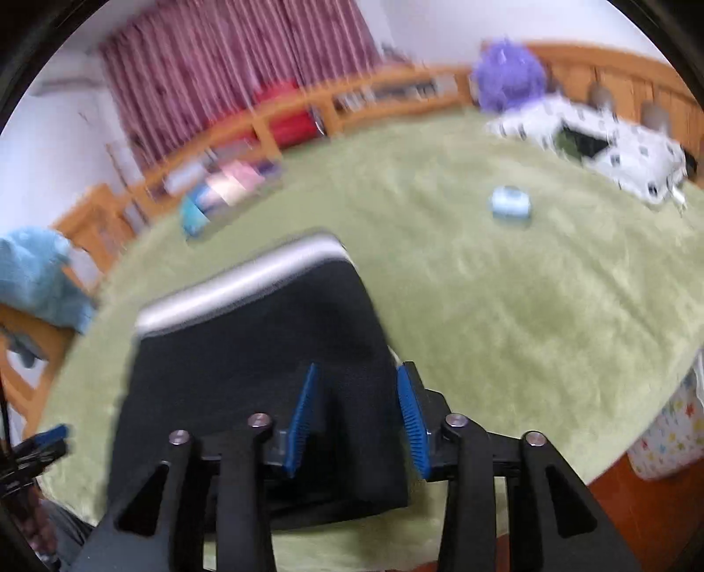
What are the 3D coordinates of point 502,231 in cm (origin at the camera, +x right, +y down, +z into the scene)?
(20.1, -9.5, 33.1)

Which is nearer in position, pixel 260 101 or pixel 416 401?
pixel 416 401

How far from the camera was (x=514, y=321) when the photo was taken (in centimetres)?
23.1

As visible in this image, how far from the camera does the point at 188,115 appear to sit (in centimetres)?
161.3

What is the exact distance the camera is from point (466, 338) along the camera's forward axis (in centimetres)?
23.6

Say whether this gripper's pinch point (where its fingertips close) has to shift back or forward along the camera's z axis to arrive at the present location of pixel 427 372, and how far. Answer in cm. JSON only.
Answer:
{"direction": "forward", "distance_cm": 9.6}

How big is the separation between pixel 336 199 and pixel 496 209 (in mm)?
324

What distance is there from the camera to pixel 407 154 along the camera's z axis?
0.655m

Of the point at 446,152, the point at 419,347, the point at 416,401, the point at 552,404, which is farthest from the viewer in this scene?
the point at 446,152

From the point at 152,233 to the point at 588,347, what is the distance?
138.8cm

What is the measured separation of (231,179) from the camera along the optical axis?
67.4 cm

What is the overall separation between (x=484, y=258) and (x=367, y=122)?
993mm

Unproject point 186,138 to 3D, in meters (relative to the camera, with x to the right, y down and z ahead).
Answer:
(-1.514, -1.430, 1.741)

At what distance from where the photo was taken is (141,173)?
5.987 ft

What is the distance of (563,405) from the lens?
0.528 feet

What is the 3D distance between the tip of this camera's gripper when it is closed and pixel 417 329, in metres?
0.143

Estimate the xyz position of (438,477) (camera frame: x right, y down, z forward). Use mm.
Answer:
(24, 52, 65)

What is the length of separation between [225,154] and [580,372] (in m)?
2.252

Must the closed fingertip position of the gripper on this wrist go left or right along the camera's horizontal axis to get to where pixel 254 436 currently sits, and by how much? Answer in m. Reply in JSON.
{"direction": "left", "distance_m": 0.031}

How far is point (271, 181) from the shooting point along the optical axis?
0.724m

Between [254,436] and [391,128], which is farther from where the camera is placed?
[391,128]

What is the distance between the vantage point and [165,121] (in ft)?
5.139

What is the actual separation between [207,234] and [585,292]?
0.809m

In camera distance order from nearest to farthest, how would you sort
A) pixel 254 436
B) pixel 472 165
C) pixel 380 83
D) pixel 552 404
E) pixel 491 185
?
pixel 254 436 → pixel 552 404 → pixel 491 185 → pixel 472 165 → pixel 380 83

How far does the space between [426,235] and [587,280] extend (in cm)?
22.8

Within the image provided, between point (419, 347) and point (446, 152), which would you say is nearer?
point (419, 347)

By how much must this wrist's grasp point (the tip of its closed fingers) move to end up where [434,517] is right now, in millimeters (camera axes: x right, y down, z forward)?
(52, 115, 10)
